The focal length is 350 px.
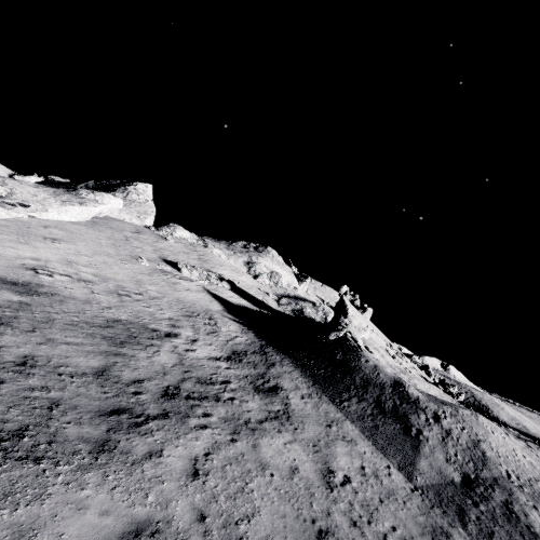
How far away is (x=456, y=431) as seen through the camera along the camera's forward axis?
1676 cm

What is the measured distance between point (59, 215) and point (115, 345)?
748 inches

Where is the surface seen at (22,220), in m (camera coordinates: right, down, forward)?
(-16.42, -3.30, 24.09)

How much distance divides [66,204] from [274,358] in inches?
873

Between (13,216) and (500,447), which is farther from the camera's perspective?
(13,216)

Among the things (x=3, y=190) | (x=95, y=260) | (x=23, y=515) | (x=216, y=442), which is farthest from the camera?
(x=3, y=190)

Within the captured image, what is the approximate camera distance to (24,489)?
19.6 feet

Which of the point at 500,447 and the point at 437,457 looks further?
the point at 500,447

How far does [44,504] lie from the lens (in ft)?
19.1

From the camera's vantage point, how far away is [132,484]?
7099mm

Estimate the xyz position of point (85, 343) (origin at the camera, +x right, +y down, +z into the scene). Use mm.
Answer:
(-6600, 2667, 13091)

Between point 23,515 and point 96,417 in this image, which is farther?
point 96,417

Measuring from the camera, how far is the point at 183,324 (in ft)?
67.3

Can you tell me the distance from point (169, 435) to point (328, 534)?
4.49m

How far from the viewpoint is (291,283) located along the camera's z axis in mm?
47797

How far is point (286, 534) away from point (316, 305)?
113ft

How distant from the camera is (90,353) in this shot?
12514 millimetres

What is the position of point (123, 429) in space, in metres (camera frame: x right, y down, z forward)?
(-3.55, 3.91, 8.91)

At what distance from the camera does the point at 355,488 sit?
10.5m

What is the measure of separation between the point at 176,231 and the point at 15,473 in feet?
125

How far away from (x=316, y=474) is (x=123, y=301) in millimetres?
13732

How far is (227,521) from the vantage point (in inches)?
278

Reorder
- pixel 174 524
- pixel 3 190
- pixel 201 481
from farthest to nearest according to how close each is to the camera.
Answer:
pixel 3 190 → pixel 201 481 → pixel 174 524
